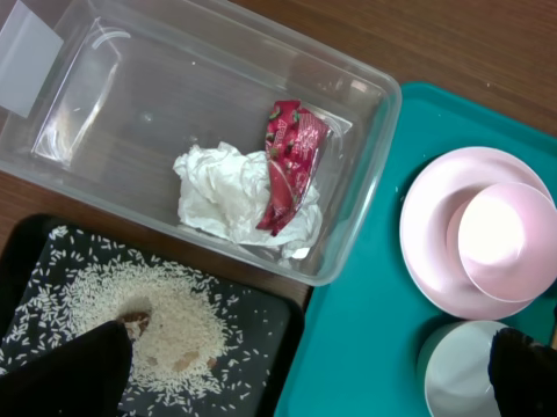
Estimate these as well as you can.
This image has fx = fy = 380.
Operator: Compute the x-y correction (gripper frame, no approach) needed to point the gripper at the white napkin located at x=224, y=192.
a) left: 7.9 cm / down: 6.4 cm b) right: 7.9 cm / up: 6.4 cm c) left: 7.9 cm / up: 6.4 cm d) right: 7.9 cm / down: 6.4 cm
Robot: a) left: 7.9 cm / down: 6.4 cm
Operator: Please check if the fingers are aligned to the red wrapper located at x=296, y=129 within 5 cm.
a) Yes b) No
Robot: a) Yes
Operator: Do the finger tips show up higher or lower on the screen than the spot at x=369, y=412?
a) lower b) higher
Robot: b) higher
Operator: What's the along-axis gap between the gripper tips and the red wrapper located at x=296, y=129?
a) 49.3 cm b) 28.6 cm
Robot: b) 28.6 cm
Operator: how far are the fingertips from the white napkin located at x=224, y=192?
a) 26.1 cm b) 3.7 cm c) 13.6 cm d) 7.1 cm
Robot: a) 26.1 cm
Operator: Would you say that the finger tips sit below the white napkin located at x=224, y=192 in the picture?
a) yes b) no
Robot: a) yes
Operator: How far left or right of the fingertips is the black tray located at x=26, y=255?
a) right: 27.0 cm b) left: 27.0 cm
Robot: b) left: 27.0 cm
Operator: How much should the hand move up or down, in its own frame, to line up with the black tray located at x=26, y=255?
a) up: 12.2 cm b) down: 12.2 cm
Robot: b) down: 12.2 cm
